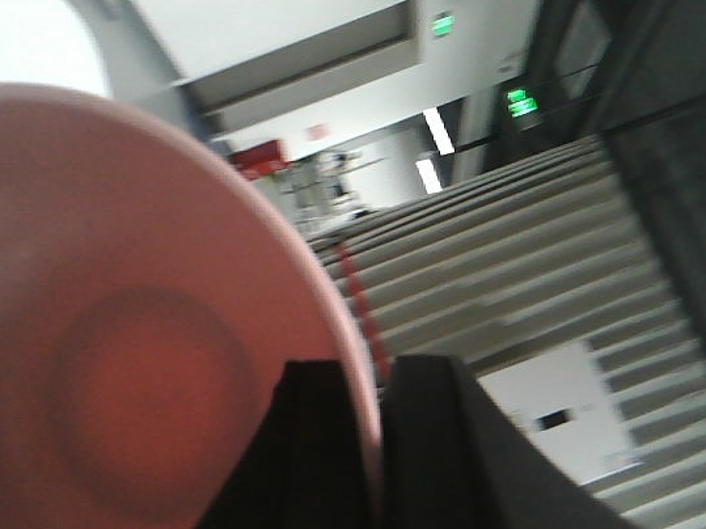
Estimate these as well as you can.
Question: Estimate the camera's range to the spot at pixel (85, 477). (Unit: cm)
Answer: 16.4 cm

Question: distance from the spot at pixel (32, 219) to the spot at pixel (563, 284) (cm)?
Answer: 343.6 cm

Question: Which of the spot at pixel (270, 246) and the spot at pixel (524, 502) is the camera farther from?
Answer: the spot at pixel (270, 246)

